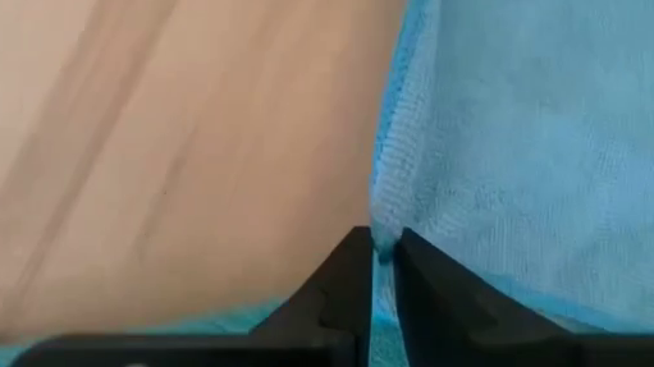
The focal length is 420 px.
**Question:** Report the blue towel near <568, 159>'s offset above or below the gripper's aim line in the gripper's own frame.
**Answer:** up 1.1 centimeters

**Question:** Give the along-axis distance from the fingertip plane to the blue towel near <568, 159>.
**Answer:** 4.4 centimeters

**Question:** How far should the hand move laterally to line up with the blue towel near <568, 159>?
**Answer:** right 6.6 centimeters

